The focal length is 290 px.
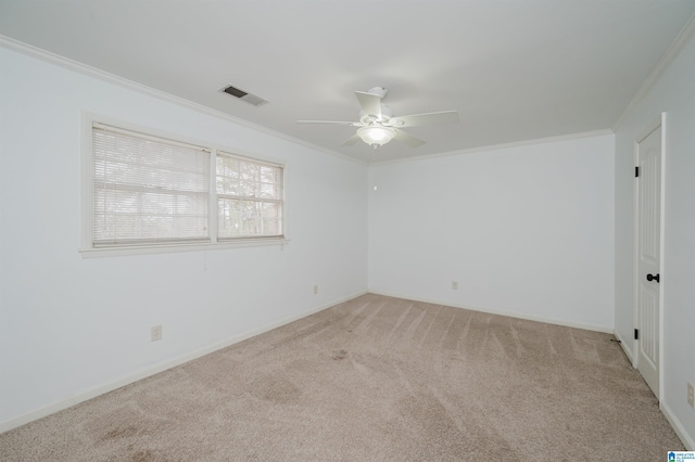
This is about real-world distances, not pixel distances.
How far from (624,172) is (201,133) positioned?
4541 mm

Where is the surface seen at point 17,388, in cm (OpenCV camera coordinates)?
(-221, 106, 196)

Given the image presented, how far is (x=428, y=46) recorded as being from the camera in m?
1.91

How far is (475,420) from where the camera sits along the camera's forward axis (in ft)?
6.63

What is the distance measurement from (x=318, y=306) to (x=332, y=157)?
2.37 metres

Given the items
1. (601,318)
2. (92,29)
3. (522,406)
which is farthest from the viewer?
(601,318)

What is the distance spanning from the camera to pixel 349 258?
16.9ft

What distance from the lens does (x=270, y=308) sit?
12.3 ft

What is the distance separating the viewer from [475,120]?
3.28 meters

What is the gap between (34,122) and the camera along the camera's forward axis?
2012mm

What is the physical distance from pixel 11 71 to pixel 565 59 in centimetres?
374

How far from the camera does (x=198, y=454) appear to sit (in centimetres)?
172

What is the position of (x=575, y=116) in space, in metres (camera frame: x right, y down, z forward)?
(2.46, -1.24, 3.16)

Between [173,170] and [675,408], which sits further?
[173,170]

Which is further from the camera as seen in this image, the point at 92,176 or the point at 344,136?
the point at 344,136

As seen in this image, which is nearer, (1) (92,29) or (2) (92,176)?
(1) (92,29)

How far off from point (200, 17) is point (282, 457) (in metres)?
2.59

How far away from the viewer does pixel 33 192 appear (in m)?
2.01

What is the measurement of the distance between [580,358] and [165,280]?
4.12m

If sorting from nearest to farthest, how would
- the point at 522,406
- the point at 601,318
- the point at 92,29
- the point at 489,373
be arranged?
1. the point at 92,29
2. the point at 522,406
3. the point at 489,373
4. the point at 601,318

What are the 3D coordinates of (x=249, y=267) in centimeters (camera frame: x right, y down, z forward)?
(-116, 43, 346)

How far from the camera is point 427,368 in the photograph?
2760mm

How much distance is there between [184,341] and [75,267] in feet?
3.72
